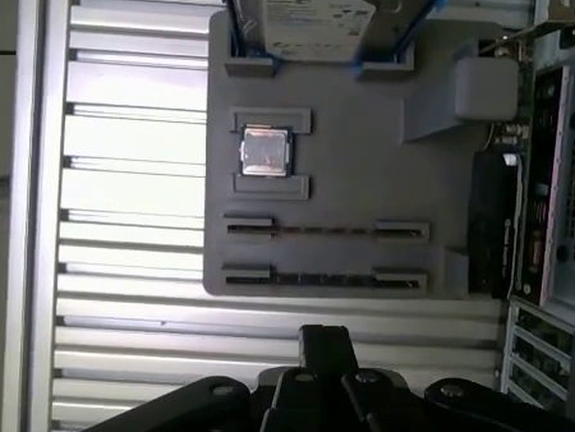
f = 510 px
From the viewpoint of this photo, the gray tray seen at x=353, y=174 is 36.7 centimeters away.
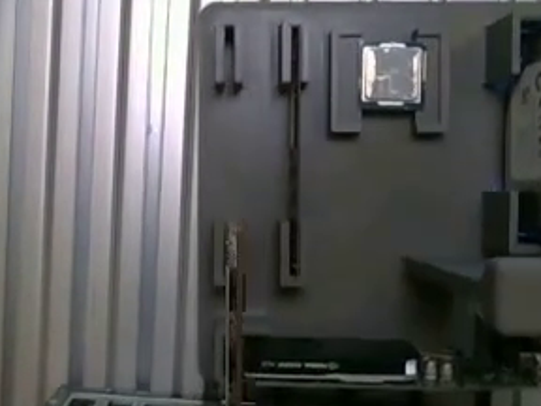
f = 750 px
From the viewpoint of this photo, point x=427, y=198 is 43.3 centimeters away.
